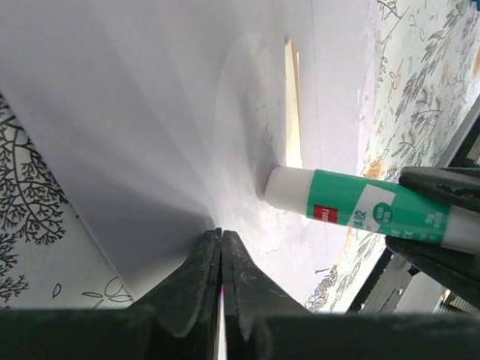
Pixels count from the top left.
What is the remaining forward travel for the fingers to reach the green glue stick? Report lengths in meters.
0.007
If the gripper were to line up with the green glue stick, would it shift left or right?
right
